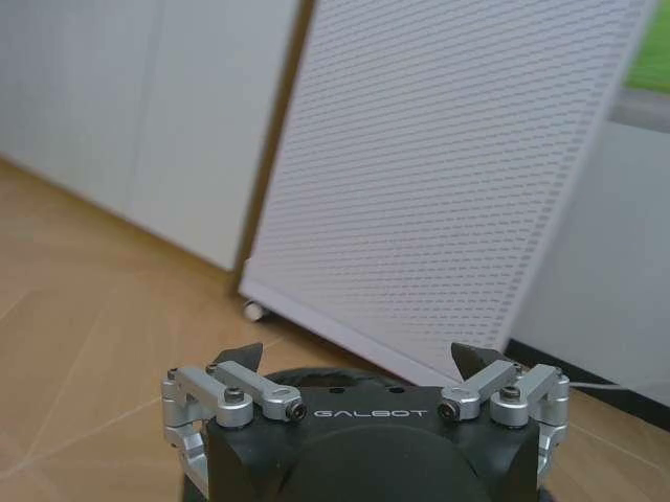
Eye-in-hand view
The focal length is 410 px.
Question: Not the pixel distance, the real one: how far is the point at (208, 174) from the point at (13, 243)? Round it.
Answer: Roughly 19 in.

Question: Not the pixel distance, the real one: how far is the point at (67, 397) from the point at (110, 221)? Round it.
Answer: Roughly 33 in.

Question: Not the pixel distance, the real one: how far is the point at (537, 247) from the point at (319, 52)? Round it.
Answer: Roughly 21 in.

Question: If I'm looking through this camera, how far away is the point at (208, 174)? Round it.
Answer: Roughly 39 in.

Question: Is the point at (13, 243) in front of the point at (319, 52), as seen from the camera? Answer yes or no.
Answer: No.

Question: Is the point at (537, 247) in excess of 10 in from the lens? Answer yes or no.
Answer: Yes.

